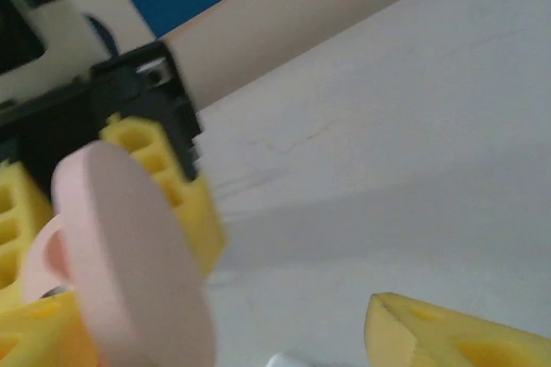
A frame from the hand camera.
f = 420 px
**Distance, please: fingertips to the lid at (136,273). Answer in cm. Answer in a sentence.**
Distance from the claw tips to the lid at (136,273) is estimated at 2.6 cm.

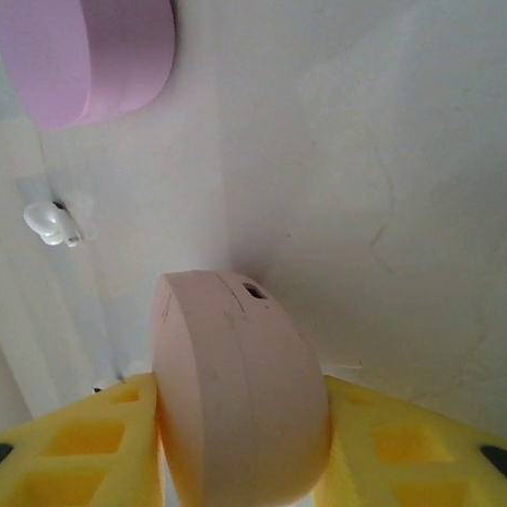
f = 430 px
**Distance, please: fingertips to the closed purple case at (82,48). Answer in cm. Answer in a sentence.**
Distance from the claw tips to the closed purple case at (82,48) is estimated at 7.9 cm.

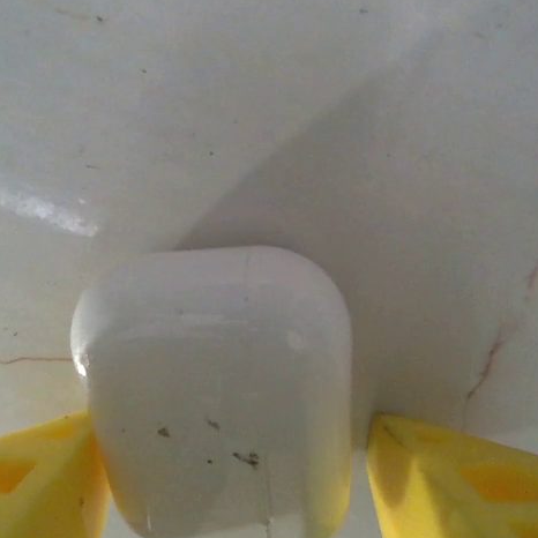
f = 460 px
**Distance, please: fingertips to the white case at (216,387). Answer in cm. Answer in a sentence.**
Distance from the claw tips to the white case at (216,387) is estimated at 3.3 cm.

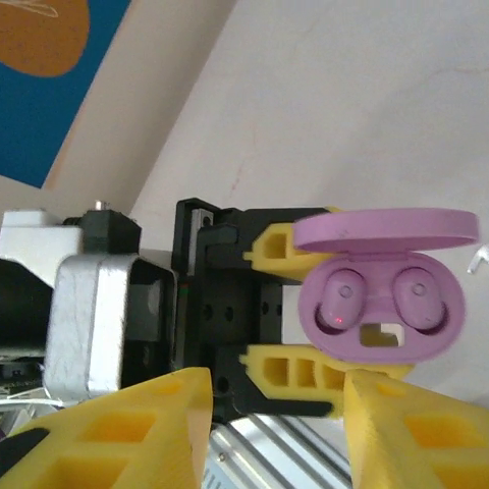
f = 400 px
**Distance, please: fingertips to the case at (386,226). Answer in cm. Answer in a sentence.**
Distance from the claw tips to the case at (386,226) is estimated at 5.4 cm.

